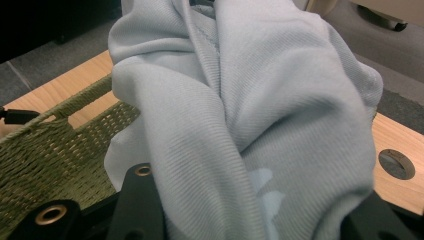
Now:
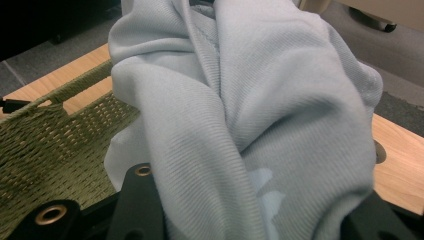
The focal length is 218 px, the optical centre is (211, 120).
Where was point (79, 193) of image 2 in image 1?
hidden
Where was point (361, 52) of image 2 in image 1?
[370, 52]
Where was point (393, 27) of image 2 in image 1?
[404, 26]
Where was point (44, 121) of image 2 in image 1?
[48, 137]
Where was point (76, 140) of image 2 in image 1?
[82, 154]
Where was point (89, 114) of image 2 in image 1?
[96, 127]
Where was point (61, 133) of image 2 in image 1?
[66, 148]
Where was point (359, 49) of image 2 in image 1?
[368, 49]
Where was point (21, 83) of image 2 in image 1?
[25, 84]
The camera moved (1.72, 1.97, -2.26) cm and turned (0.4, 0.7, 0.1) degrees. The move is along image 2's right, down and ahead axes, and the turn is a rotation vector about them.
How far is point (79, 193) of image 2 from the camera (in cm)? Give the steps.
In image 1: hidden, so can't triangulate
Depth by eye ≈ 29.0 cm
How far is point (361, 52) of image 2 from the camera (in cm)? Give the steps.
In image 1: (370, 52)
Lens distortion: small
Corrected for the turn = (370, 52) rotated by (-0.4, -0.7, -0.1) degrees = (366, 54)
Disparity in x = 366 − 361 = 5 px, too small to triangulate
Depth by eye ≈ 150.5 cm
